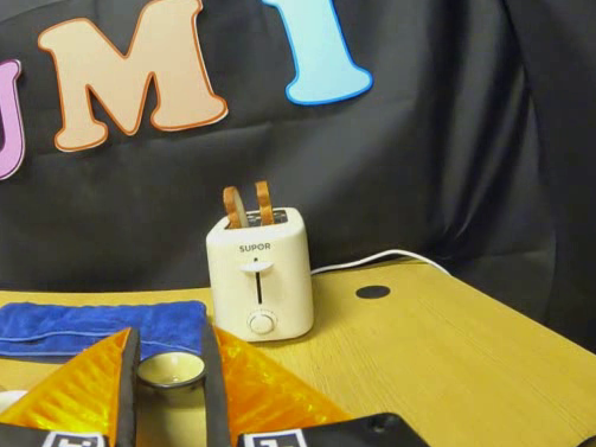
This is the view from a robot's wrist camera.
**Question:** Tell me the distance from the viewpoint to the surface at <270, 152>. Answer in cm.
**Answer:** roughly 71.6 cm

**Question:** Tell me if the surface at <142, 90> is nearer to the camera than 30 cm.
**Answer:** no

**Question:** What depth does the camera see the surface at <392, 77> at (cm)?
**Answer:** roughly 65.5 cm

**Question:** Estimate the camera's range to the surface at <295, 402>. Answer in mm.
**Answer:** roughly 98 mm

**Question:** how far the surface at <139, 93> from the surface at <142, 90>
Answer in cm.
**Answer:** roughly 0.9 cm

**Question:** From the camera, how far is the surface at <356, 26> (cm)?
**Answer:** roughly 65.8 cm

